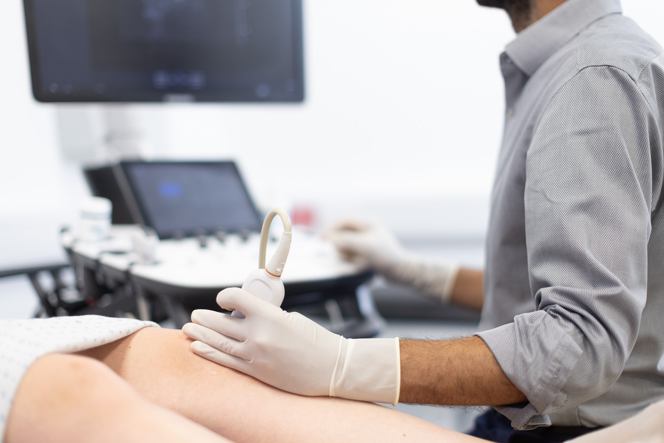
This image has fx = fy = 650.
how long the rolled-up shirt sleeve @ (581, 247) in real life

0.369 meters

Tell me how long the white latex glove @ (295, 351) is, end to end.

0.232 meters

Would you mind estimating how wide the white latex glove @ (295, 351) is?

0.081 meters

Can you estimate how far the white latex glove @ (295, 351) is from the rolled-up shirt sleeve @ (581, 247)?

0.310 meters

